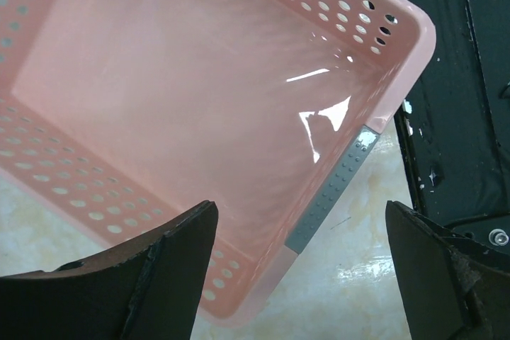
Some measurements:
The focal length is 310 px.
the pink container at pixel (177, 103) L-R distance from jaws ... Left by 10.4 cm.
the pink container ahead of fingertips along the approach axis ... 12.7 cm.
